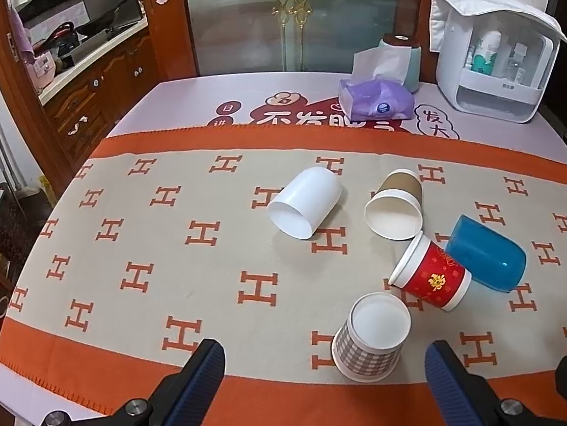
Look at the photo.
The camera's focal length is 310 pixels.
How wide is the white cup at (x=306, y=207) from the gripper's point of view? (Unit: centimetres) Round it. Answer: 7 cm.
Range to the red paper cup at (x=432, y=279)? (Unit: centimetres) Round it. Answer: 33 cm.
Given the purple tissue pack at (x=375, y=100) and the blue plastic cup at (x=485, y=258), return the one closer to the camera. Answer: The blue plastic cup.
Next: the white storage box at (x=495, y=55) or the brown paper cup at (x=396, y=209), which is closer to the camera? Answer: The brown paper cup.
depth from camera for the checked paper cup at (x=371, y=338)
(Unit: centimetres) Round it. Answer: 26 cm.
